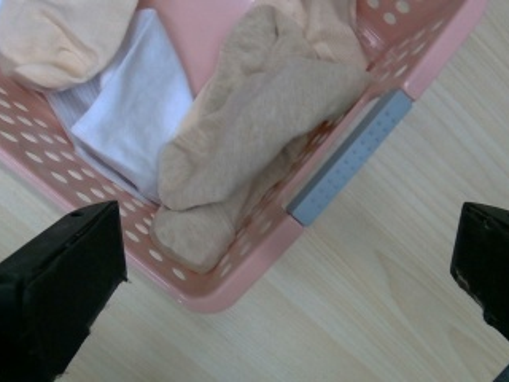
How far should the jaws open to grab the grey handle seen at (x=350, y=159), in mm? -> around 15 mm
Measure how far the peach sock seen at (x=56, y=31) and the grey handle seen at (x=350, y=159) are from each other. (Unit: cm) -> around 18 cm
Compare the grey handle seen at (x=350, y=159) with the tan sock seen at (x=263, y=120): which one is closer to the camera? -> the grey handle
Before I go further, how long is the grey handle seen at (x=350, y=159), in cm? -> around 8 cm
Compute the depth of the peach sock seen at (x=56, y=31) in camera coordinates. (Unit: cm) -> around 20 cm
